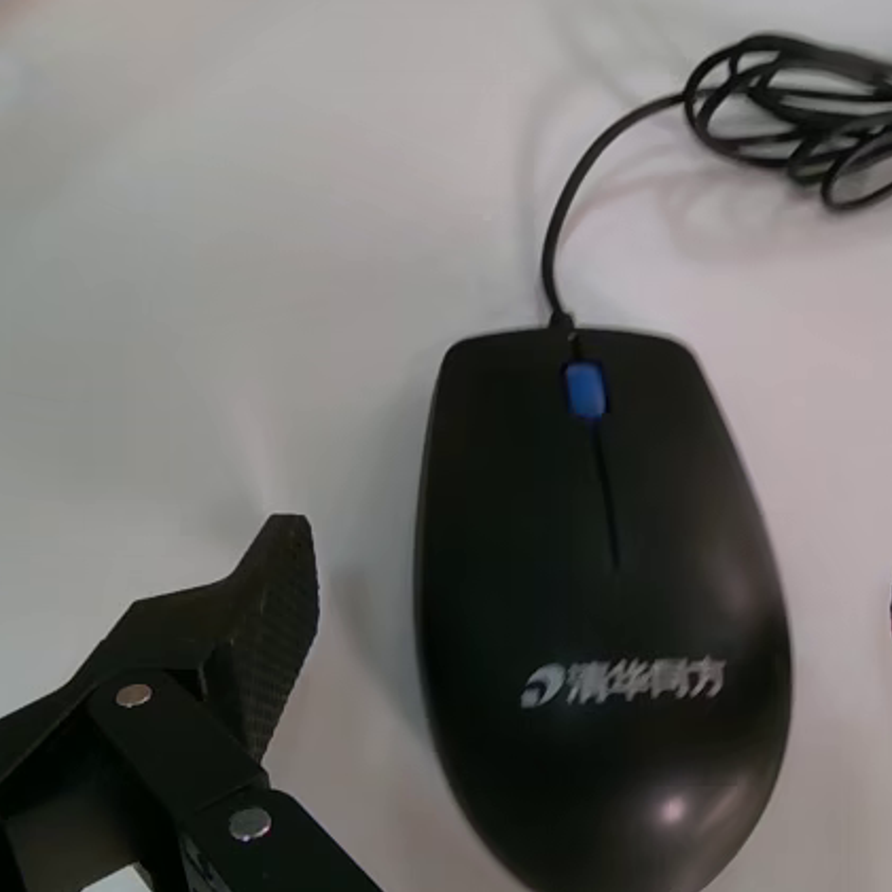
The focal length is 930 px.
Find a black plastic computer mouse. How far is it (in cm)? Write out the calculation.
Position in the image: (598, 592)
Endpoints: (417, 638), (782, 601)
Size in pixels = sqrt((782 - 417)**2 + (638 - 601)**2) = 367 px
Real size ~ 6.0 cm
Distance from the camera = focal length * real size / size in pixels = 930 * 6.0 / 367 = 15.2 cm
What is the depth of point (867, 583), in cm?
18.5
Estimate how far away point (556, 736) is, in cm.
13.5
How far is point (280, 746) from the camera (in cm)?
15.9
